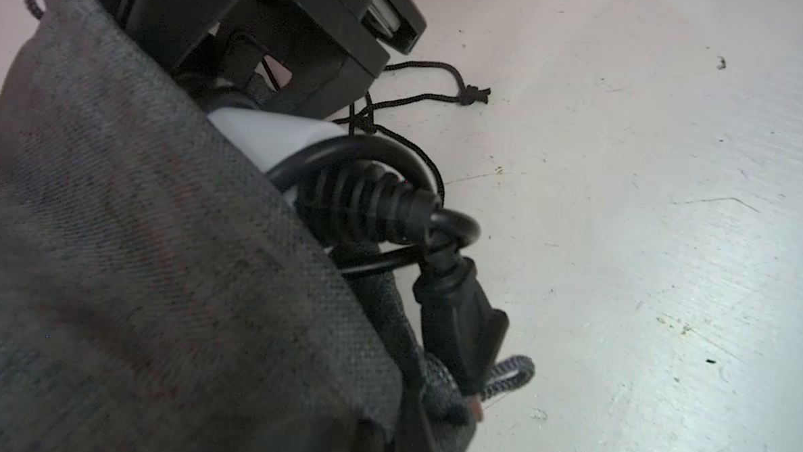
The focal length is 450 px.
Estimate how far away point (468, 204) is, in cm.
24.4
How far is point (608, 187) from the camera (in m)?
0.229
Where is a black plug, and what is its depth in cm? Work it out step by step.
Pixel: (464, 329)
Opposite edges: (422, 261), (489, 370)
Apparent size = √((489 - 422)² + (370 - 261)²) = 128 px
Physical size ≈ 3.1 cm
Distance = focal length × physical size / apparent size = 450 × 3.1 / 128 = 10.9 cm
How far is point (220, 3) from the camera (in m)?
0.106
